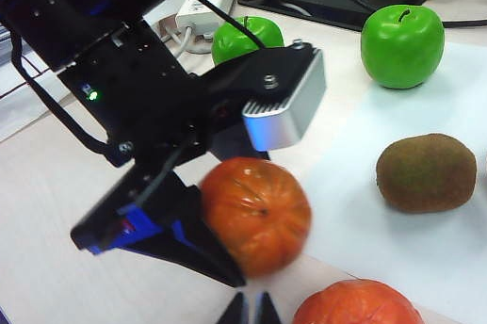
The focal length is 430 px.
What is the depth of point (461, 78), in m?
0.431
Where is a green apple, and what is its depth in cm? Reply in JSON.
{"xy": [402, 36], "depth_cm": 39.0}
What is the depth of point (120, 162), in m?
0.230
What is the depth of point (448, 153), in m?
0.298
